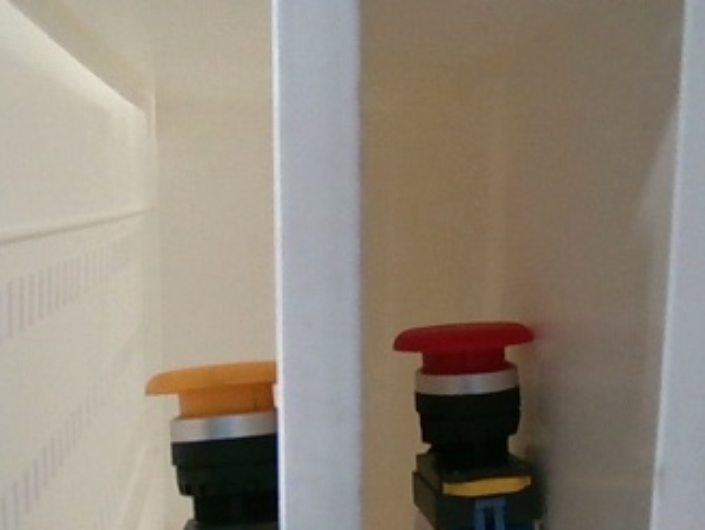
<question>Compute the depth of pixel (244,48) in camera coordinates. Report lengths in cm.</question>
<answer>26.5 centimeters.</answer>
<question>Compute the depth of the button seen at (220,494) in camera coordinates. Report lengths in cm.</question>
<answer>21.2 centimeters.</answer>
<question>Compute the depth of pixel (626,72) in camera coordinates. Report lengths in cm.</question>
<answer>16.2 centimeters.</answer>
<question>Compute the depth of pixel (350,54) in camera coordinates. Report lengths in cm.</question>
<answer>11.5 centimeters.</answer>
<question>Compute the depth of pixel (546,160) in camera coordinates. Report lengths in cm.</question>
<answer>21.1 centimeters.</answer>
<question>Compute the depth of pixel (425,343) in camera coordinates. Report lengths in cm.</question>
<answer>23.1 centimeters.</answer>
